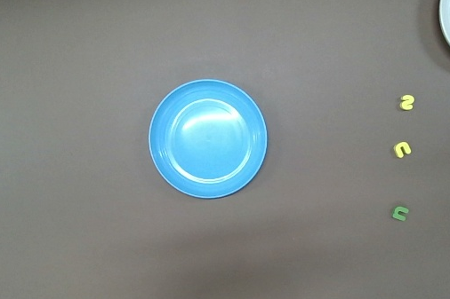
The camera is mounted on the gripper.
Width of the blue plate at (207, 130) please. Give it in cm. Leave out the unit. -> 19.5
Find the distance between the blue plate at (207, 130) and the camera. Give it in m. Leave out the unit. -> 0.591
